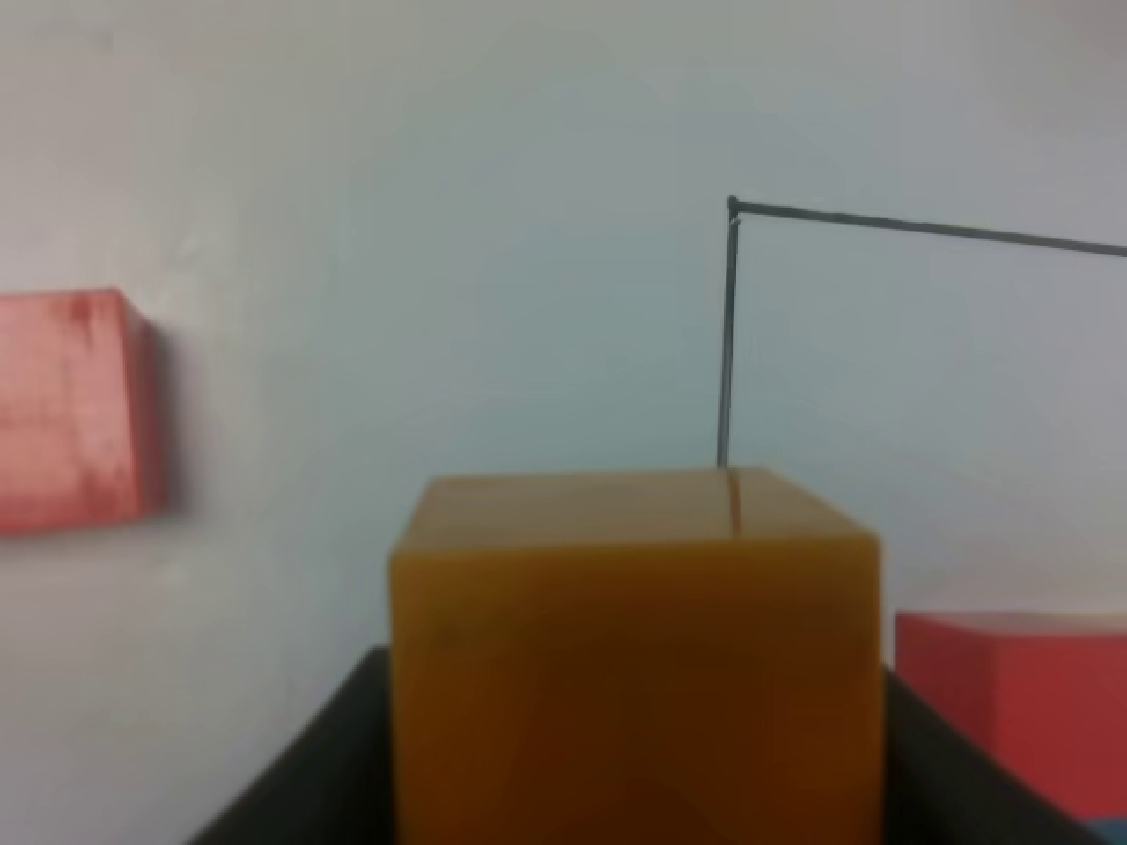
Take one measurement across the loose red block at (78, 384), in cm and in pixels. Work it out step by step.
Physical size ≈ 4.3 cm
Endpoints: (74, 292), (86, 527)
Apparent size = √((86 - 74)² + (527 - 292)²) = 235 px
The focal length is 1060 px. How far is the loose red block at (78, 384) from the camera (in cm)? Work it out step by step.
Distance = focal length · physical size / apparent size = 1060 · 4.3 / 235 = 19.4 cm
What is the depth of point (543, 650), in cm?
9.4
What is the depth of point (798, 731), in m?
0.10
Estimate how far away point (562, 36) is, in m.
0.26
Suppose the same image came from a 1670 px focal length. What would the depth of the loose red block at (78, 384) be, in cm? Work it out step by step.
Distance = focal length · physical size / apparent size = 1670 · 4.3 / 235 = 30.6 cm
